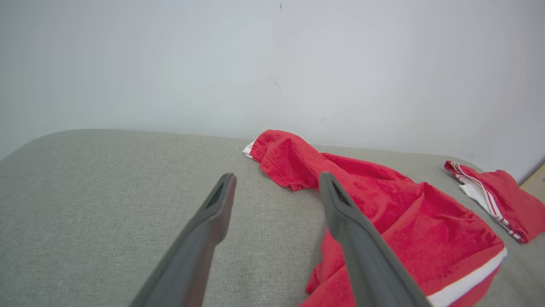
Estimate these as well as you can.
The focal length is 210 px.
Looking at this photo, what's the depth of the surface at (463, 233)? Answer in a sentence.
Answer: It's roughly 24.3 cm from the lens.
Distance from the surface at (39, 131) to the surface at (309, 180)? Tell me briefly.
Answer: Best guess: 67.6 cm.
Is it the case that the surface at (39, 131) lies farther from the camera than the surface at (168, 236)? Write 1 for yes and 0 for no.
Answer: 1
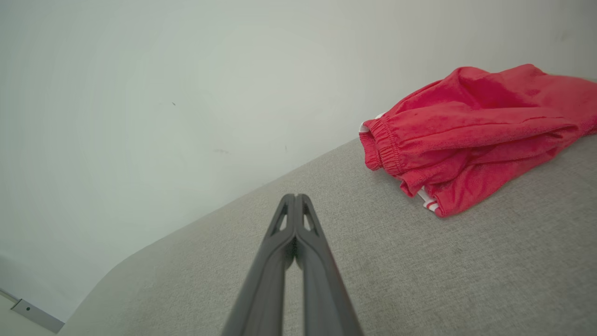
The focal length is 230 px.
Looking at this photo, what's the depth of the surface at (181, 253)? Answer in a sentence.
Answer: It's roughly 40.3 cm from the lens.
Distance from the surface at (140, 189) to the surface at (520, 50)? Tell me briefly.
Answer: Best guess: 105.1 cm.
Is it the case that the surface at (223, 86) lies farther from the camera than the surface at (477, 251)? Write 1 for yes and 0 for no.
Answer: 1
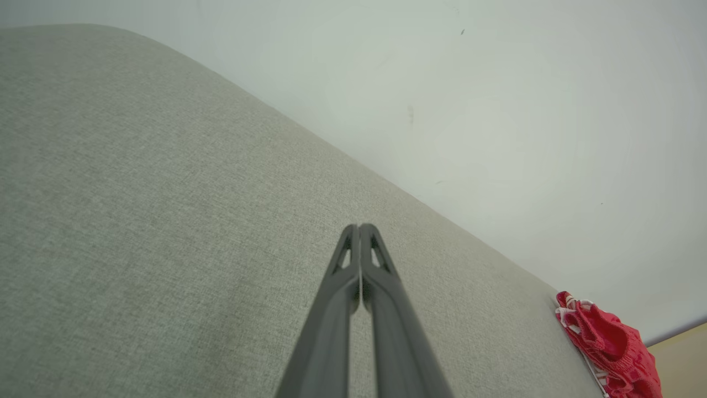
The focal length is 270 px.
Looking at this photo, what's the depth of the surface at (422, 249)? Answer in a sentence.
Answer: It's roughly 30.1 cm from the lens.
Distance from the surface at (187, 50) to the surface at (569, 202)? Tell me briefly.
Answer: Best guess: 88.3 cm.
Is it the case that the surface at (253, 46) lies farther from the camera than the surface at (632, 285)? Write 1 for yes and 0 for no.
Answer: 0
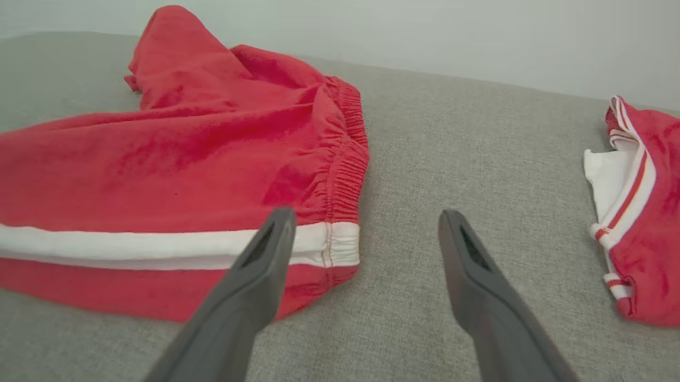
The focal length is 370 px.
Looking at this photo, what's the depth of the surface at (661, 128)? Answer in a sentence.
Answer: It's roughly 24.2 cm from the lens.
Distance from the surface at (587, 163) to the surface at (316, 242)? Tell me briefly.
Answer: Best guess: 20.6 cm.
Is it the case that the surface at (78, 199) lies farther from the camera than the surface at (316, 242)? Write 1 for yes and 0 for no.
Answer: 1
